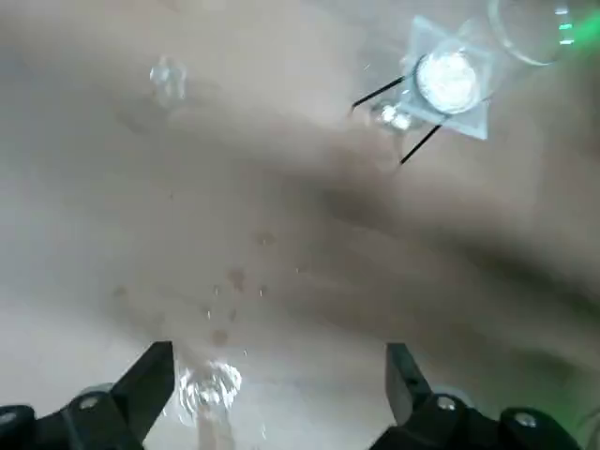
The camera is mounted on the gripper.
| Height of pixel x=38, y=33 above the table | 0.0 centimeters |
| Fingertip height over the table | 31.8 centimeters |
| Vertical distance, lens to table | 47.5 centimeters |
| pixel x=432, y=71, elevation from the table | 13.4 centimeters |
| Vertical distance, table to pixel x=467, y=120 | 13.0 centimeters |
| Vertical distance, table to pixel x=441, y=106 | 13.1 centimeters |
